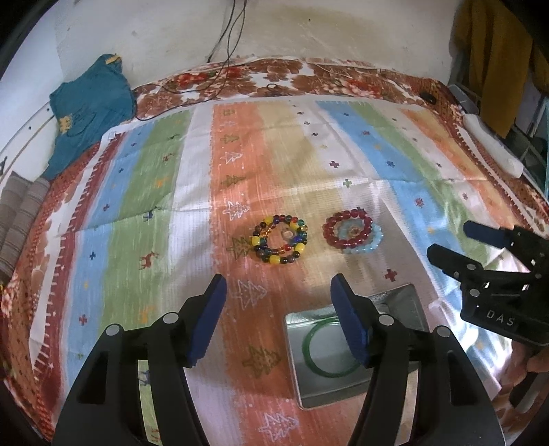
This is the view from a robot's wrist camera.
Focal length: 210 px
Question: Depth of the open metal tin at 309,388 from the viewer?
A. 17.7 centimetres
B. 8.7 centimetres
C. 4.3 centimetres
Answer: A

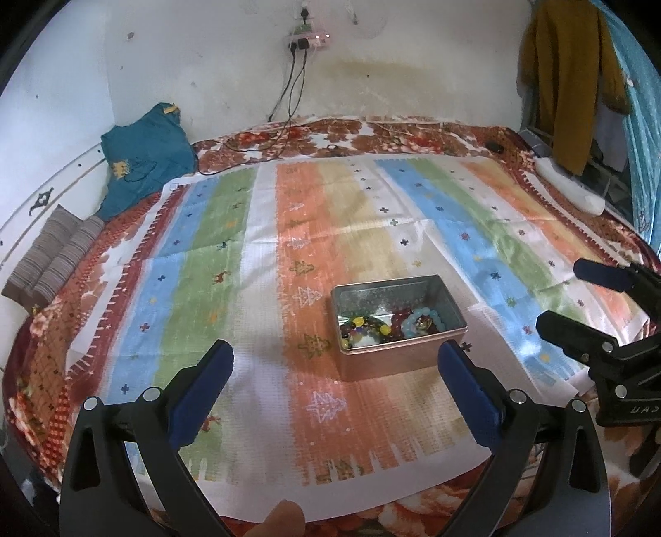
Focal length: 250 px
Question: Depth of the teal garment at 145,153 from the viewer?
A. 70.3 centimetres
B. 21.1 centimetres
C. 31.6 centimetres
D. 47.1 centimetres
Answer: A

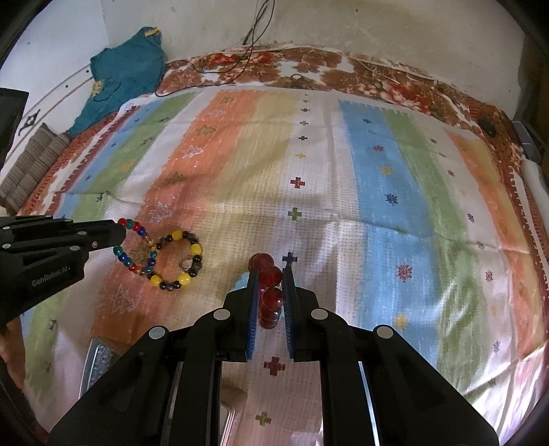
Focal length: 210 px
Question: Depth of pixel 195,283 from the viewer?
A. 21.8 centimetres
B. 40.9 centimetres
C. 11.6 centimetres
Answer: A

